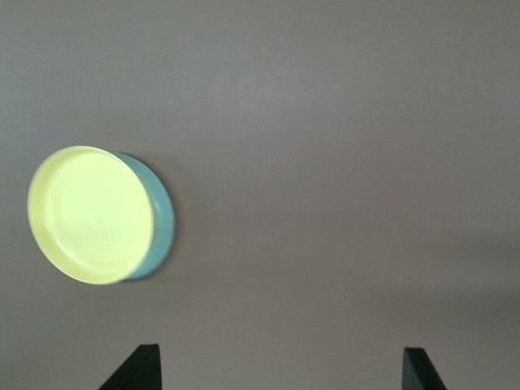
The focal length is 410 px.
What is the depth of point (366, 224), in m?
0.52
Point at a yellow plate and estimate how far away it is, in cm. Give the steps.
Position in the image: (90, 208)
Edges: (41, 165), (140, 265)
Apparent size = √((140 - 41)² + (265 - 165)²) = 141 px
Physical size ≈ 19.2 cm
Distance = focal length · physical size / apparent size = 410 · 19.2 / 141 = 55.8 cm
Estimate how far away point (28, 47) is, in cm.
57.2
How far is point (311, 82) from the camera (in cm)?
50.3
